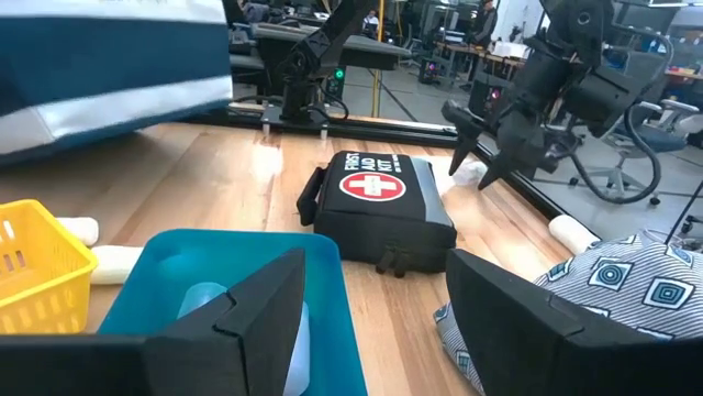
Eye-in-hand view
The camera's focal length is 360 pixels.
To line up with the shallow teal plastic tray at pixel <189, 257>, should the gripper head left or head right? left
Hey, how would you shift the shallow teal plastic tray at pixel <189, 257> so it ends up where the patterned cloth at pixel <633, 279> is? Use the camera's left/right, up/down and forward/back. Give it in cm. 27.5 cm to the right, 0.3 cm down, 5.8 cm back
Is a rightward move of the white roll at pixel <118, 257> required to bring it in line with the stationary gripper? Reply YES or NO. YES
